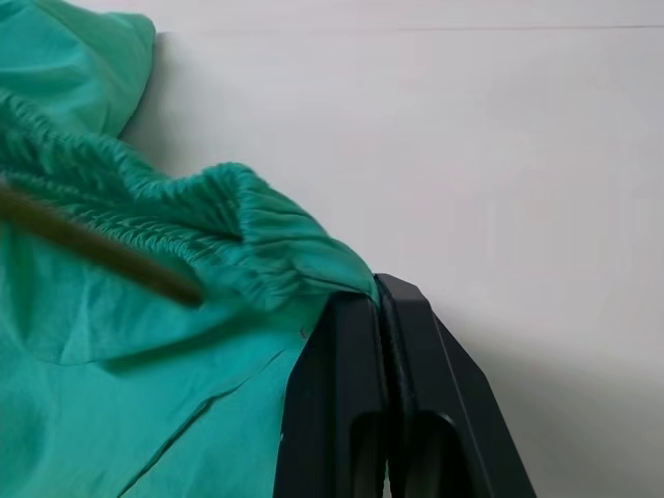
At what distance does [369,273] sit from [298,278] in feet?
0.048

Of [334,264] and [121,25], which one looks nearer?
[334,264]

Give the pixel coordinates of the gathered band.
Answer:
(238, 229)

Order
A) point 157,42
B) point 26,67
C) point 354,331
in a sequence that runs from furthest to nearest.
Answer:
1. point 157,42
2. point 26,67
3. point 354,331

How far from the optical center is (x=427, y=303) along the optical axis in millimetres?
75

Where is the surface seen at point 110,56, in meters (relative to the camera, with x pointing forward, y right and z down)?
(0.229, -0.123, -0.109)

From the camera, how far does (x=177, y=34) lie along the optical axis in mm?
322

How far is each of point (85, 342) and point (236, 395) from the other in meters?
0.062

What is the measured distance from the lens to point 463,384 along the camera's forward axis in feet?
0.207

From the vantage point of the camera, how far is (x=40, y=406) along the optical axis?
0.451 feet

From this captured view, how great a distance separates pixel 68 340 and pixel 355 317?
11.5cm

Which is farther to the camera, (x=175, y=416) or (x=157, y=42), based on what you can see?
(x=157, y=42)

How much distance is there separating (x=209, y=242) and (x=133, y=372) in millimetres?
60

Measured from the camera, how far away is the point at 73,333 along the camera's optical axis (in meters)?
0.136

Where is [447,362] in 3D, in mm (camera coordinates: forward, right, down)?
(65, 19, 18)

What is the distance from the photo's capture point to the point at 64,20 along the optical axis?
208mm

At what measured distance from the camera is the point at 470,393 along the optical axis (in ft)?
0.204

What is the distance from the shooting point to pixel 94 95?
0.665 ft
